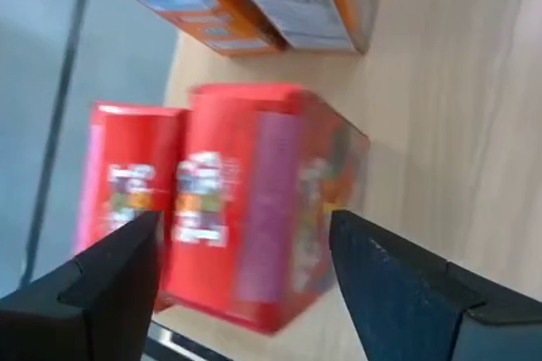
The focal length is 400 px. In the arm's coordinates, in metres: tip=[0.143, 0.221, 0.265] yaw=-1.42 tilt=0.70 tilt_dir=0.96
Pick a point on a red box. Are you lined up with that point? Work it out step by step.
Red box: at (271, 169)
Spot straight below the gripper: (254, 229)
Offset right in the image ≈ 0.006 m
Offset up in the image ≈ 0.016 m
Image right, in the arm's axes = (cos(yaw), sin(yaw)) = (cos(-1.42), sin(-1.42)) = (0.150, -0.989)
Image up, in the arm's axes = (-sin(yaw), cos(yaw)) = (0.989, 0.150)
Move = offset right · image right + offset up · image up = 0.006 · (0.150, -0.989) + 0.016 · (0.989, 0.150) = (0.017, -0.004) m
New position = tip + move = (0.143, 0.221) + (0.017, -0.004) = (0.160, 0.217) m
Length of the move = √(0.017² + (-0.004)²) = 0.017 m
Lined up (within 0.02 m)? 0.017 < 0.02, so yes
